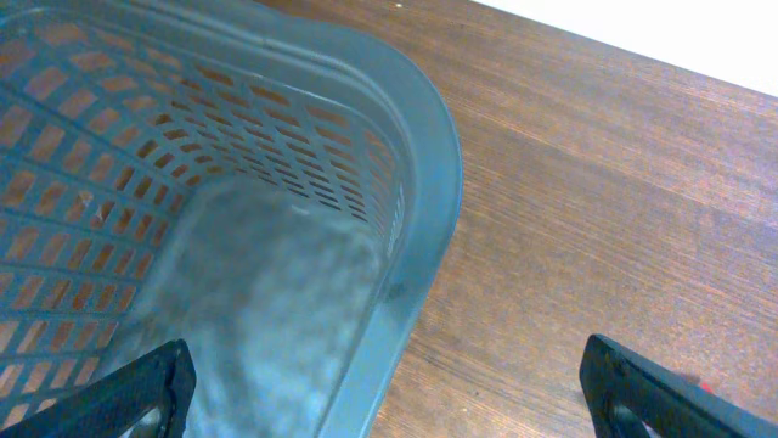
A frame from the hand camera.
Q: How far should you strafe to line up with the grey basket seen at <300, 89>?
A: Close to 0.040 m left.
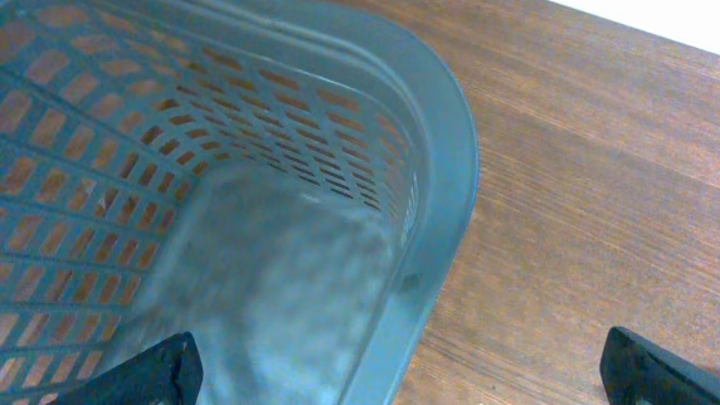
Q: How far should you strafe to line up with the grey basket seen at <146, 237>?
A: Close to 0.247 m left.
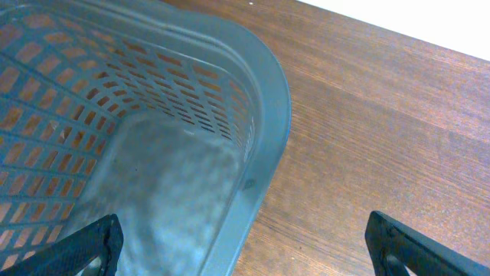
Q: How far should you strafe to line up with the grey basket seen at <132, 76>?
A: Close to 0.138 m left.
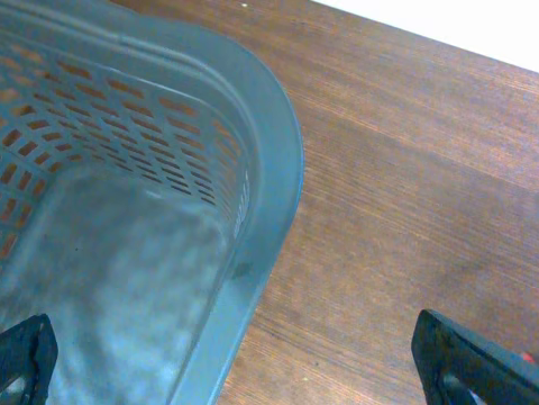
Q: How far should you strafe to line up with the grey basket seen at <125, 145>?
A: Close to 0.099 m left.
